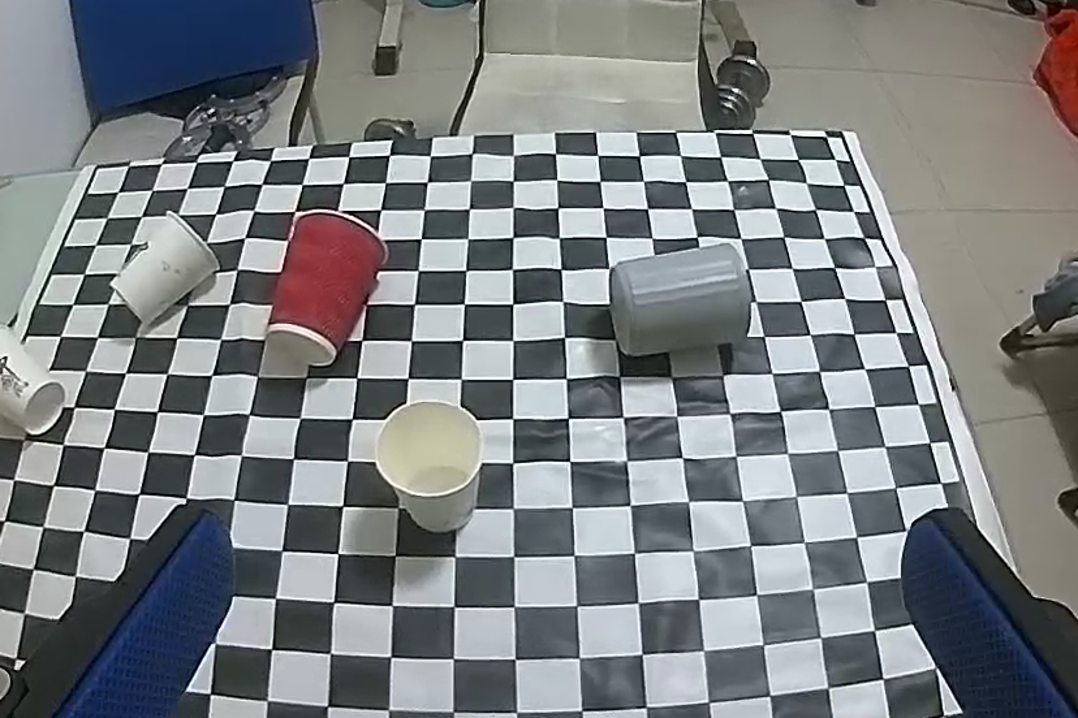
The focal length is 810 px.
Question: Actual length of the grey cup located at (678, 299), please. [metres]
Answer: 0.117 metres

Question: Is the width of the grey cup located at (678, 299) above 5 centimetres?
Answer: Yes

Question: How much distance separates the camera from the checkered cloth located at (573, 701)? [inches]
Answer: 20.1 inches

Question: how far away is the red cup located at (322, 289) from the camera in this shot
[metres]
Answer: 0.653 metres

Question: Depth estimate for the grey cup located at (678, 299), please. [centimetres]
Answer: 64.6 centimetres

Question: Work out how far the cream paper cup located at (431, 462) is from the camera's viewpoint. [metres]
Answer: 0.542 metres

